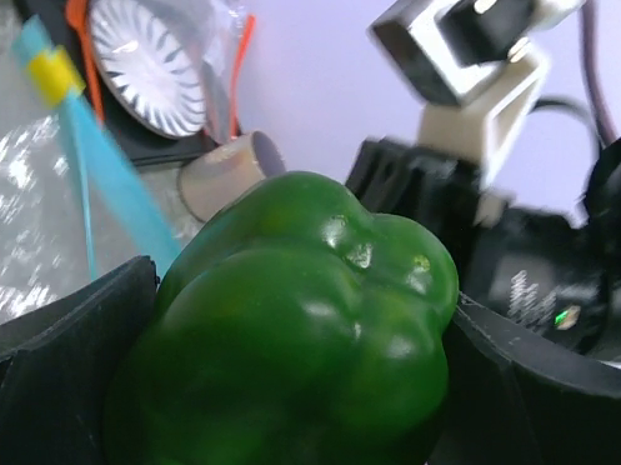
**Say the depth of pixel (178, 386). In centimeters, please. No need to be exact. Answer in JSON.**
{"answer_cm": 9}

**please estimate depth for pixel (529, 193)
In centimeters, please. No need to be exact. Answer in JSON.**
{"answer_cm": 68}

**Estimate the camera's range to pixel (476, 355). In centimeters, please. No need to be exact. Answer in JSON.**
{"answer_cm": 9}

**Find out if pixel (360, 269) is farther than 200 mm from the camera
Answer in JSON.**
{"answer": false}

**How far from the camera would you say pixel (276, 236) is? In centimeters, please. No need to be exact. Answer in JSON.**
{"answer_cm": 9}

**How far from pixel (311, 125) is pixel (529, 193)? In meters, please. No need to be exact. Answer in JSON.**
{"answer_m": 0.34}

